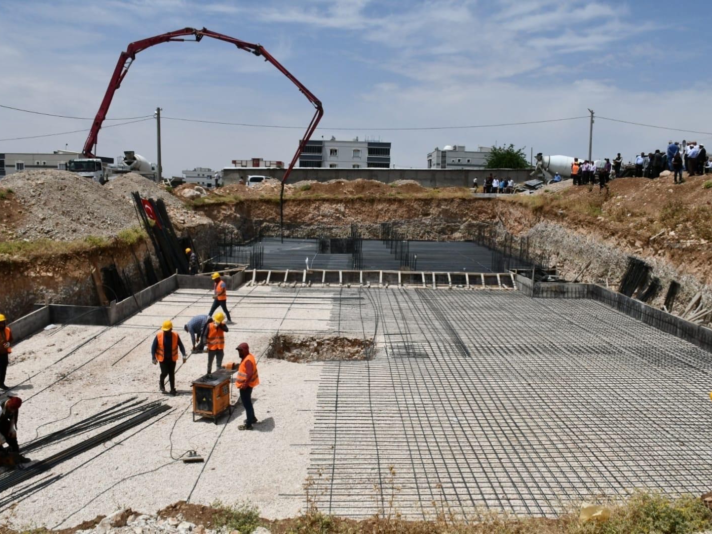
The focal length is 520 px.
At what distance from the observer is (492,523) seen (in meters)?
4.67

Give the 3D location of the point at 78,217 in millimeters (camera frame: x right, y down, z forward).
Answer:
(-8026, -1445, 15395)

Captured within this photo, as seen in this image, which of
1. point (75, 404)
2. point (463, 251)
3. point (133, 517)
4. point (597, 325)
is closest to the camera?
point (133, 517)

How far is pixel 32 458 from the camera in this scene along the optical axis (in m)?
5.91

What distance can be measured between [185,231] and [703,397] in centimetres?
1648

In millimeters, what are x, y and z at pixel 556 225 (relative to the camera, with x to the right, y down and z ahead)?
(7561, -1574, 19490)

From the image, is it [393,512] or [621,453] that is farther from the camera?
[621,453]

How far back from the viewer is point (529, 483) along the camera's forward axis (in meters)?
5.44

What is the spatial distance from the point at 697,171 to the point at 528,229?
263 inches

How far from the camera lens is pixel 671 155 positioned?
58.7ft

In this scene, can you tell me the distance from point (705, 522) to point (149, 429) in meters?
6.05

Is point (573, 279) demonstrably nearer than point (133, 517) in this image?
No

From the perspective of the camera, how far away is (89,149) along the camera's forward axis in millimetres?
22422

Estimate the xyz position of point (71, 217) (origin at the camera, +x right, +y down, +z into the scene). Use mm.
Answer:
(-8119, -1426, 15194)

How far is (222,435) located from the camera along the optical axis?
21.2ft

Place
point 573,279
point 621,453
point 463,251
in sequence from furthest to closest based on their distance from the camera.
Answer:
1. point 463,251
2. point 573,279
3. point 621,453

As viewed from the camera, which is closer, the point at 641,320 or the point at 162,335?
the point at 162,335

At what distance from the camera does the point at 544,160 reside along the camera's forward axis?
2998 cm

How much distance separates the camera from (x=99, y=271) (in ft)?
42.4

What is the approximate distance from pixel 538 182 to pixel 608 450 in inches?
991

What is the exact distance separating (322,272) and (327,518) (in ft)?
38.1

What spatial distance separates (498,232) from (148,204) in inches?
657

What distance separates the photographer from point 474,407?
7.24 meters
